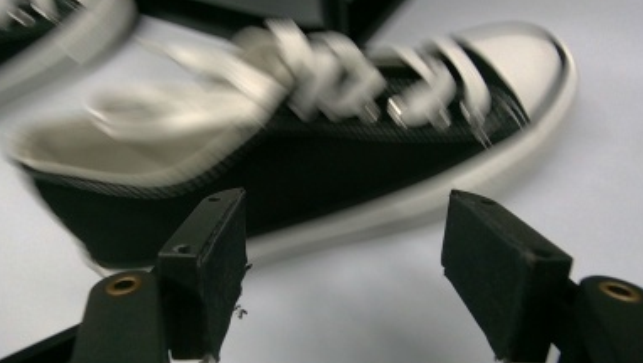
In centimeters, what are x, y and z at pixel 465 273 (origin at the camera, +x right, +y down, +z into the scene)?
(3.5, 2.2, 8.9)

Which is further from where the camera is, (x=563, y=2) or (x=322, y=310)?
(x=563, y=2)

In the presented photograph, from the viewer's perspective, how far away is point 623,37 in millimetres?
237

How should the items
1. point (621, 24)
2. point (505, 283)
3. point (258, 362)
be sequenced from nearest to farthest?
1. point (505, 283)
2. point (258, 362)
3. point (621, 24)

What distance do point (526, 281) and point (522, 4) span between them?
0.274 m

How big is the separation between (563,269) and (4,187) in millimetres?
300

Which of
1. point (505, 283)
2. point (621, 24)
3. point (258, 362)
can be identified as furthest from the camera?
point (621, 24)

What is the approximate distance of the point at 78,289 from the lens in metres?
0.181

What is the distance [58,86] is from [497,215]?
0.336 m

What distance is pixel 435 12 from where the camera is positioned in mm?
279

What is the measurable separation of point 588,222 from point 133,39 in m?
0.350

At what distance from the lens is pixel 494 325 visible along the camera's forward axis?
7.7 centimetres

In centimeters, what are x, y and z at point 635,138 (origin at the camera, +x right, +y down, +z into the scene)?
(16.2, -2.2, 19.3)

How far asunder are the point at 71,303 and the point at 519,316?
198 mm

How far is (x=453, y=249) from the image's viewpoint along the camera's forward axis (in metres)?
0.095

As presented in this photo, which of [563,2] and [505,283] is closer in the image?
[505,283]

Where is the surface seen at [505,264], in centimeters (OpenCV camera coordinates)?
(3.6, 1.7, 7.3)

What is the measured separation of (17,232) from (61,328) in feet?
0.253

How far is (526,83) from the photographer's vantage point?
0.222 metres

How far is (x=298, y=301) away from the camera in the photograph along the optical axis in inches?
6.47

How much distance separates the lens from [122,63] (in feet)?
0.965

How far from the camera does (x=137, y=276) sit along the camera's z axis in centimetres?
6.3

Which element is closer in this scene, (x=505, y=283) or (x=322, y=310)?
(x=505, y=283)
